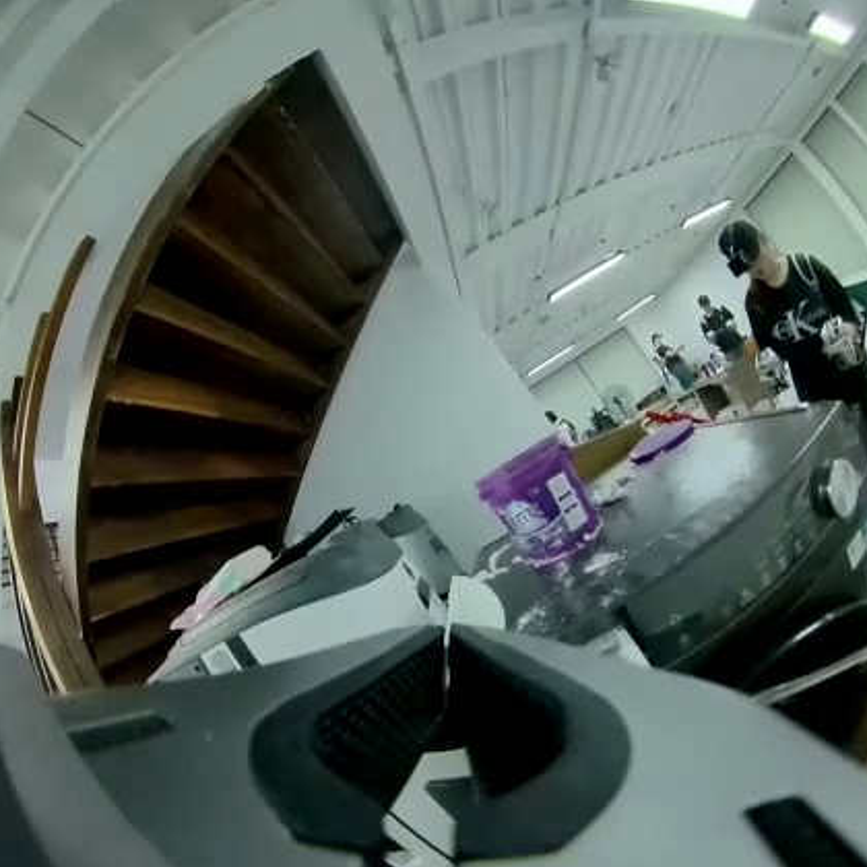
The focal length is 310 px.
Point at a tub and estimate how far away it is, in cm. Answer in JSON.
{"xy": [539, 496], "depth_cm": 43.1}
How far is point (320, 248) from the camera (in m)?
1.181
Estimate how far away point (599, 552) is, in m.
0.374
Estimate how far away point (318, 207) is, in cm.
107.7
